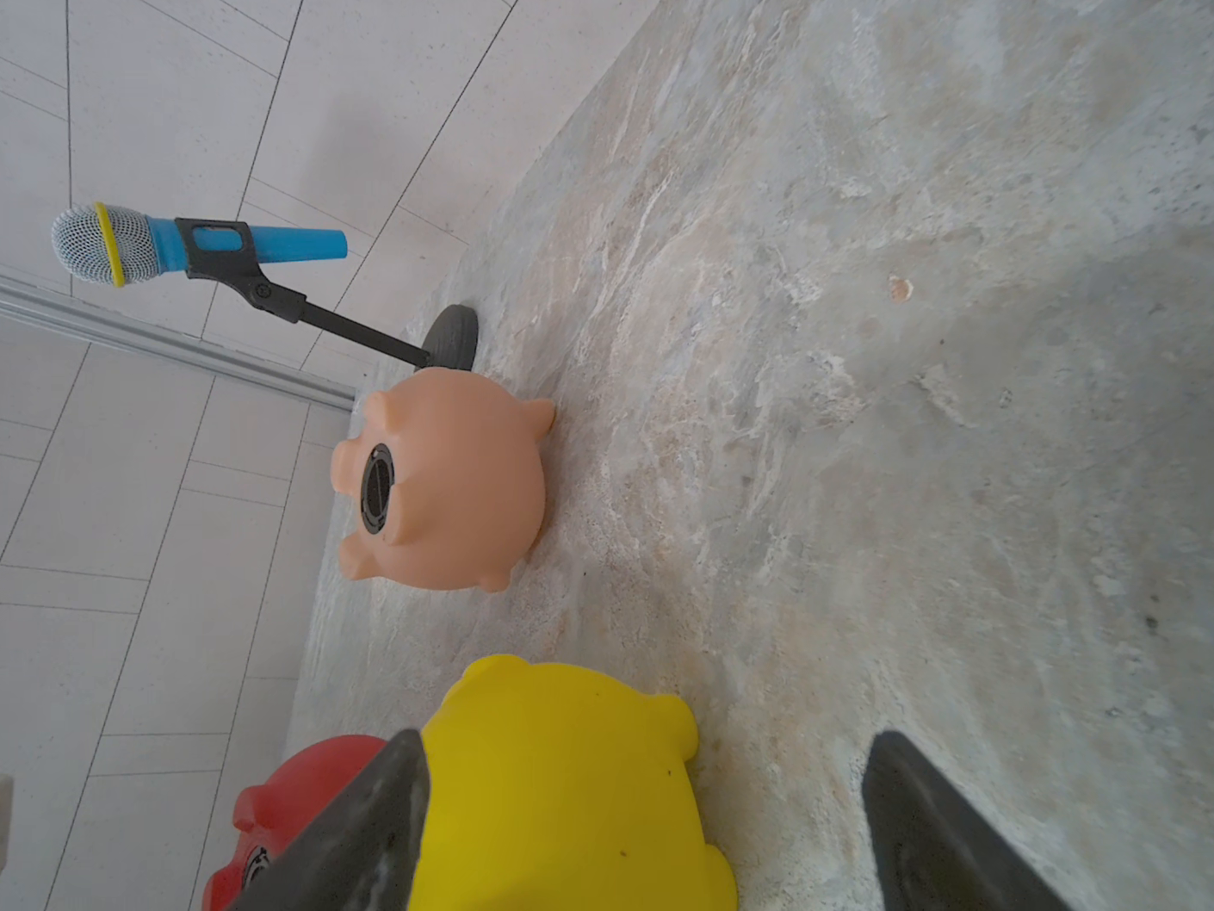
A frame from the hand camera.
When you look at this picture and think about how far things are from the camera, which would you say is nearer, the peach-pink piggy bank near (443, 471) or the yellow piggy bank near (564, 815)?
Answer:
yellow piggy bank
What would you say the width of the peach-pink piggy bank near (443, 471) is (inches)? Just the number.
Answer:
4.8
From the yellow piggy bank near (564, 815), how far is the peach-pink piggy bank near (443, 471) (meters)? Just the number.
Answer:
0.169
